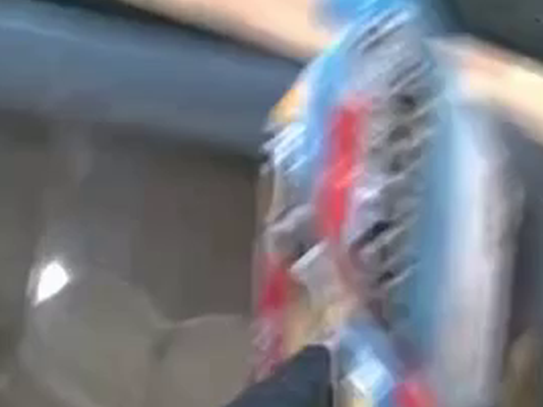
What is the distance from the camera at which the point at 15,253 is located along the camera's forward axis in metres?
0.22

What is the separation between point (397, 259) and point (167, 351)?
4.79 inches

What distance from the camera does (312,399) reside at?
83 millimetres

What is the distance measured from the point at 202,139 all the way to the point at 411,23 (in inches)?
4.59

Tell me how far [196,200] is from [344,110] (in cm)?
10.8

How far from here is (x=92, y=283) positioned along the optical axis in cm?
21.5

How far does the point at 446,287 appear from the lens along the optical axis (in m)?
0.10

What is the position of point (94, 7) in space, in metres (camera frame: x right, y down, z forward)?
(-0.050, -0.056, 0.208)

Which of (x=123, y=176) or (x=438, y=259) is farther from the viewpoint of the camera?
(x=123, y=176)

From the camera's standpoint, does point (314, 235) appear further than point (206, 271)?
No

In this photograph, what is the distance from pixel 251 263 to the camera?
20.6 cm

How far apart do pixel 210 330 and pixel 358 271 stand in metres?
0.11

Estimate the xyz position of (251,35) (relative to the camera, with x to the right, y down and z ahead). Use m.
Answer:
(-0.005, -0.046, 0.191)

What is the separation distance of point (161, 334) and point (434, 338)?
126 mm

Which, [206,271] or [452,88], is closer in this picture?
[452,88]

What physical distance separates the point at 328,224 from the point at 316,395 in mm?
35

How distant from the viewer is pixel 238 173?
0.21 meters

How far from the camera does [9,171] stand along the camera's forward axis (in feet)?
0.73

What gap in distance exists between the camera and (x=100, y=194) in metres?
0.22

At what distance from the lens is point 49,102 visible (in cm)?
22.4

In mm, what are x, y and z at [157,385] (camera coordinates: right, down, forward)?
(-34, 56, 207)
